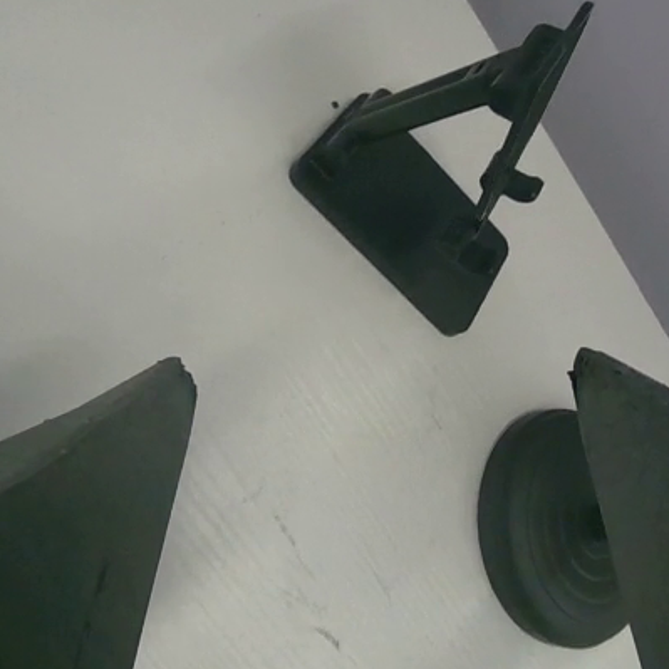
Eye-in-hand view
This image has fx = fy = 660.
How far forward along the gripper's axis does the round black disc sit relative to the gripper's fingertips (mm)?
19mm

Is the round black disc to the gripper's left or to its right?
A: left
B: right
B: right

